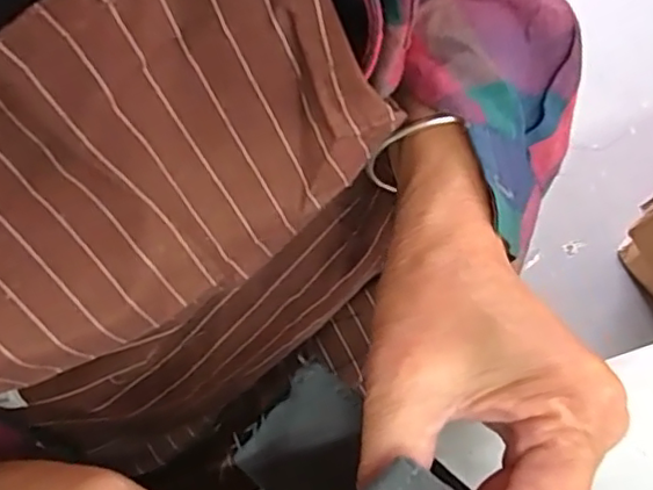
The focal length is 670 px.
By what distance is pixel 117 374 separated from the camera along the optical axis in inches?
10.65

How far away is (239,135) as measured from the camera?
195 mm

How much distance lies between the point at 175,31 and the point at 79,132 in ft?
0.111

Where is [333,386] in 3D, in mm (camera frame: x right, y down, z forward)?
(2, 46, 211)

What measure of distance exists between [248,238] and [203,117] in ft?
0.154

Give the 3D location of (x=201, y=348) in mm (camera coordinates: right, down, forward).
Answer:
(-56, 47, 291)

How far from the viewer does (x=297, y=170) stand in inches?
8.24

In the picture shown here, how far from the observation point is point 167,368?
286 mm

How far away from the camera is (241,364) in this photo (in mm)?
305

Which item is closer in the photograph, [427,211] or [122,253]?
[122,253]

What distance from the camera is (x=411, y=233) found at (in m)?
0.221

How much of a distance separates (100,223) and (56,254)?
0.015 meters

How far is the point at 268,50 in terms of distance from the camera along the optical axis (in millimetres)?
176

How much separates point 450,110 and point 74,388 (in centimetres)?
18.2

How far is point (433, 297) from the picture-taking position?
0.642ft

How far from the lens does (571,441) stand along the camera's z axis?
168 millimetres

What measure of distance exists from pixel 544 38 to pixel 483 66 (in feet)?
0.111

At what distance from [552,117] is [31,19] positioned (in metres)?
0.193

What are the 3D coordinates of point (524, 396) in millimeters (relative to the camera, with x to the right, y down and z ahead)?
(52, 41, 176)
